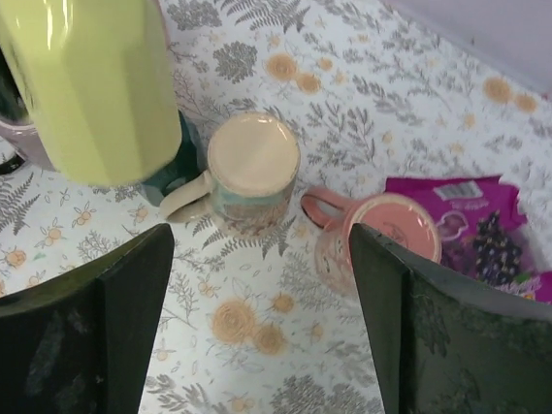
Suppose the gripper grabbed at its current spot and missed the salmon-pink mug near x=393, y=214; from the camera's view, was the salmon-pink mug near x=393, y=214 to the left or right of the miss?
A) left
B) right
B

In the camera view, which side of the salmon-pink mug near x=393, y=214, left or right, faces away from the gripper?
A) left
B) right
B

